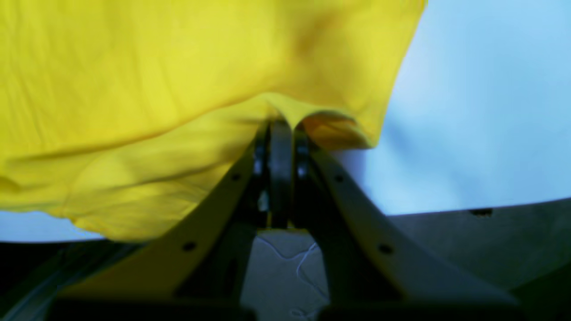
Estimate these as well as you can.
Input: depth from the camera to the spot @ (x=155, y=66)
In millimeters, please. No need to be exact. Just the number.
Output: 141
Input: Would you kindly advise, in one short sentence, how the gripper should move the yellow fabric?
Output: Please hold the fabric securely and move it slowly so that it doesn't slip or bunch up.
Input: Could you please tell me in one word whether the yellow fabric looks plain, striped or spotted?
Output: Plain
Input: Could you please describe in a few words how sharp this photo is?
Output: Soft and slightly blurry
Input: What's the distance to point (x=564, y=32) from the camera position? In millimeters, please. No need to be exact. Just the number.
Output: 142
